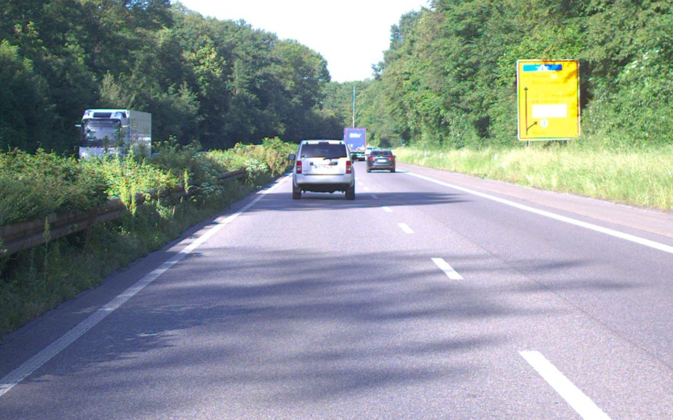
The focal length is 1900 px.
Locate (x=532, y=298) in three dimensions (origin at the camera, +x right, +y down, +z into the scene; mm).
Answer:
(1970, 889, 19118)

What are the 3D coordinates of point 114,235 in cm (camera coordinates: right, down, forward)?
(-295, 34, 2523)

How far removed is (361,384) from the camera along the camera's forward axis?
41.0 feet

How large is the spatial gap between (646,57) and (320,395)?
68.8m

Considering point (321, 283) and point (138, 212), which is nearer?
point (321, 283)

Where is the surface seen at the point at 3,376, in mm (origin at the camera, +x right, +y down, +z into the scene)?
(-2196, 1091, 12585)

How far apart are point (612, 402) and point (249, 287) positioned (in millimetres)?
9370

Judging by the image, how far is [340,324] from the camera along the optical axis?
16.3 m

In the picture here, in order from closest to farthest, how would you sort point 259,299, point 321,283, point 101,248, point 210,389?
point 210,389
point 259,299
point 321,283
point 101,248

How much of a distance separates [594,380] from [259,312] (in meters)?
5.64

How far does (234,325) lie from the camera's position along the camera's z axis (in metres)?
16.2

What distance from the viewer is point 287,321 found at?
16.8m

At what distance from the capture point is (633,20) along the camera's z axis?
7823 cm

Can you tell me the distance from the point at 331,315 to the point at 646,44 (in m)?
61.5

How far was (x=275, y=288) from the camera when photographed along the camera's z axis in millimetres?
20387

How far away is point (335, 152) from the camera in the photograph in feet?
178

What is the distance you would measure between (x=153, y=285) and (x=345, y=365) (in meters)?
7.32

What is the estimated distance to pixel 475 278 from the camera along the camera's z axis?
2189cm

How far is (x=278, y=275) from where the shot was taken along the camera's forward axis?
22.3m

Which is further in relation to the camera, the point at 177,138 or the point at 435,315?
the point at 177,138

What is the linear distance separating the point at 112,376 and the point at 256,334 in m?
3.01

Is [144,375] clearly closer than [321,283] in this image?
Yes

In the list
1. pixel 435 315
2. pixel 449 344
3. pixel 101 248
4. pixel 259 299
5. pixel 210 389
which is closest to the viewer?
pixel 210 389
